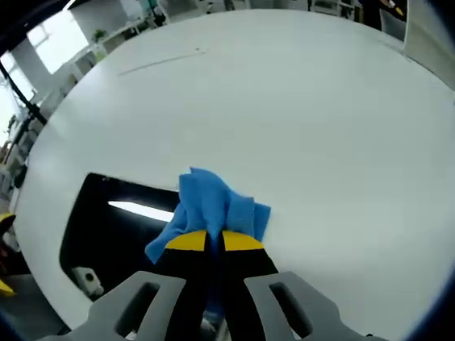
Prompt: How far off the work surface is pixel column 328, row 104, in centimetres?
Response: 0.0cm

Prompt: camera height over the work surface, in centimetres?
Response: 14.5cm

